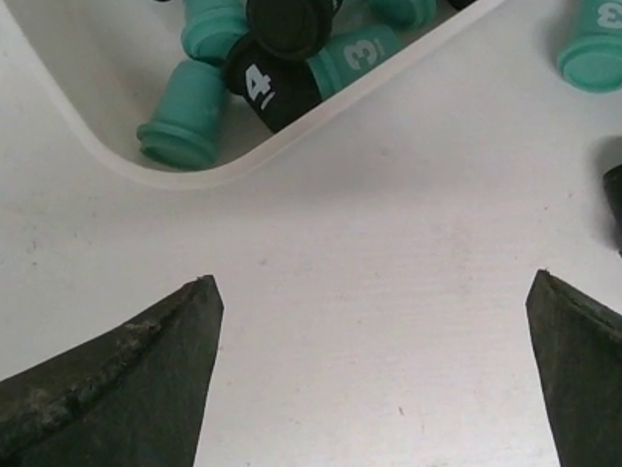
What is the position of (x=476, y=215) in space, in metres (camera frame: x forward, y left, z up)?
(0.281, -0.079, 0.008)

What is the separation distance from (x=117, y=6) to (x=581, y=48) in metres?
0.220

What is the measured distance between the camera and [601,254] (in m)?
0.278

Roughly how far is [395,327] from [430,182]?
7.0cm

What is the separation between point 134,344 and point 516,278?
0.215 m

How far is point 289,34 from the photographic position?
240mm

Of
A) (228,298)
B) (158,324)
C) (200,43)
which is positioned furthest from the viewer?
(228,298)

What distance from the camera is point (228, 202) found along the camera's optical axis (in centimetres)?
28.5

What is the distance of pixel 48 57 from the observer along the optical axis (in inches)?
9.28

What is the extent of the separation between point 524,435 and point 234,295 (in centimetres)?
14.6

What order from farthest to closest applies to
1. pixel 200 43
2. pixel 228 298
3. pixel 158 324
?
pixel 228 298, pixel 200 43, pixel 158 324

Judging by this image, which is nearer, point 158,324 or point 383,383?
point 158,324

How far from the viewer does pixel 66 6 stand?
28.5cm

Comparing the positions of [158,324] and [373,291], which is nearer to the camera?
[158,324]

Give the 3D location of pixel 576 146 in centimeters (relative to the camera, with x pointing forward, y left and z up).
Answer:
(28.3, -12.9, 4.2)

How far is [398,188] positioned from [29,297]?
0.178 meters

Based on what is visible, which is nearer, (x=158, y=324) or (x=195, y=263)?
(x=158, y=324)

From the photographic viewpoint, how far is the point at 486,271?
0.279 m

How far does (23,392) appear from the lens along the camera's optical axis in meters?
0.082

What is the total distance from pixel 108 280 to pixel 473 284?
0.169 m

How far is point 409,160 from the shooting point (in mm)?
285

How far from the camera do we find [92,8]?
0.291m

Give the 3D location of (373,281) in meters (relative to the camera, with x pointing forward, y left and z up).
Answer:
(0.280, -0.029, -0.022)
